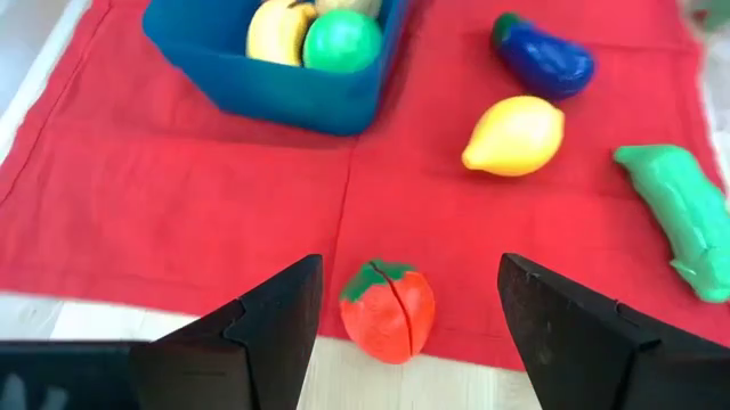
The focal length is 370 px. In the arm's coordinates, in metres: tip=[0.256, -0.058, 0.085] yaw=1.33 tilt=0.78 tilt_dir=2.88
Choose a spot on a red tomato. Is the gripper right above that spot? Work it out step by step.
Red tomato: at (388, 310)
Where the gripper would land: (391, 301)
Offset right in the image ≈ -0.001 m
Offset up in the image ≈ -0.003 m
Image right, in the arm's axes = (cos(yaw), sin(yaw)) = (cos(1.33), sin(1.33)) = (0.238, 0.971)
Image up, in the arm's axes = (-sin(yaw), cos(yaw)) = (-0.971, 0.238)
Move = offset right * image right + offset up * image up = -0.001 * (0.238, 0.971) + (-0.003) * (-0.971, 0.238) = (0.003, -0.002) m
New position = tip + move = (0.256, -0.058) + (0.003, -0.002) = (0.259, -0.060) m
Distance to move = sqrt(0.003^2 + (-0.002)^2) = 0.004 m
Lined up (within 0.02 m)? 0.004 < 0.02, so yes
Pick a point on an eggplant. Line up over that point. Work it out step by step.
Eggplant: at (545, 59)
Where the gripper would land: (391, 301)
Offset right in the image ≈ 0.099 m
Offset up in the image ≈ 0.148 m
Image right, in the arm's axes = (cos(yaw), sin(yaw)) = (cos(1.33), sin(1.33)) = (0.238, 0.971)
Image up, in the arm's axes = (-sin(yaw), cos(yaw)) = (-0.971, 0.238)
Move = offset right * image right + offset up * image up = 0.099 * (0.238, 0.971) + 0.148 * (-0.971, 0.238) = (-0.120, 0.131) m
New position = tip + move = (0.256, -0.058) + (-0.120, 0.131) = (0.136, 0.073) m
Distance to move = sqrt((-0.120)^2 + 0.131^2) = 0.178 m
Already lined up (within 0.02 m)? 0.178 >= 0.02, so no
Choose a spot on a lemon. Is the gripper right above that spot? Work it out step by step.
Lemon: at (514, 134)
Where the gripper would land: (391, 301)
Offset right in the image ≈ 0.067 m
Offset up in the image ≈ 0.087 m
Image right, in the arm's axes = (cos(yaw), sin(yaw)) = (cos(1.33), sin(1.33)) = (0.238, 0.971)
Image up, in the arm's axes = (-sin(yaw), cos(yaw)) = (-0.971, 0.238)
Move = offset right * image right + offset up * image up = 0.067 * (0.238, 0.971) + 0.087 * (-0.971, 0.238) = (-0.069, 0.086) m
New position = tip + move = (0.256, -0.058) + (-0.069, 0.086) = (0.187, 0.028) m
Distance to move = sqrt((-0.069)^2 + 0.086^2) = 0.110 m
Lined up (within 0.02 m)? 0.110 >= 0.02, so no
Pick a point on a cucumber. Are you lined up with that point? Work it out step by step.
Cucumber: at (679, 216)
Where the gripper would land: (391, 301)
Offset right in the image ≈ 0.156 m
Offset up in the image ≈ 0.049 m
Image right, in the arm's axes = (cos(yaw), sin(yaw)) = (cos(1.33), sin(1.33)) = (0.238, 0.971)
Image up, in the arm's axes = (-sin(yaw), cos(yaw)) = (-0.971, 0.238)
Move = offset right * image right + offset up * image up = 0.156 * (0.238, 0.971) + 0.049 * (-0.971, 0.238) = (-0.010, 0.163) m
New position = tip + move = (0.256, -0.058) + (-0.010, 0.163) = (0.246, 0.105) m
Distance to move = sqrt((-0.010)^2 + 0.163^2) = 0.163 m
Lined up (within 0.02 m)? 0.163 >= 0.02, so no
